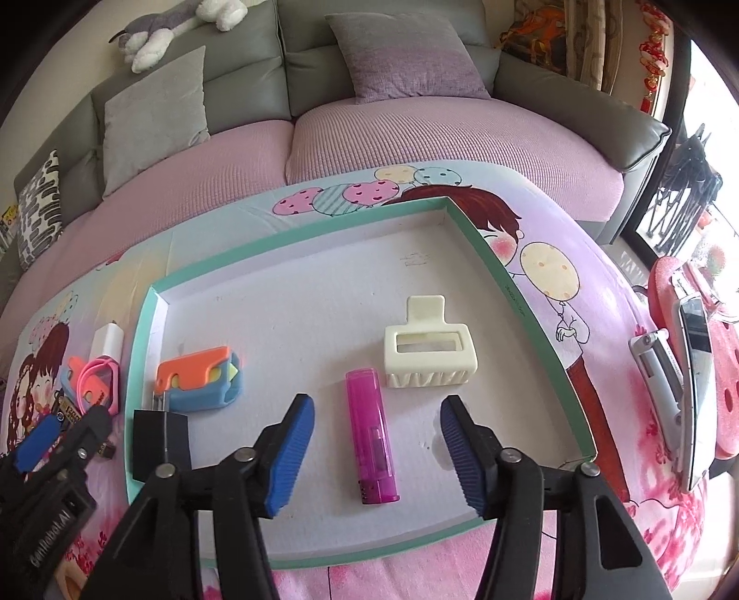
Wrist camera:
the cream hair clip seen at [430, 356] camera depth (m) = 0.151
which nearer the point at [459, 158] vs the pink lighter seen at [365, 402] = pink lighter seen at [365, 402]
the point at [349, 410] distance from lens (m) = 0.164
the point at [346, 141] range from camera (m) = 0.410
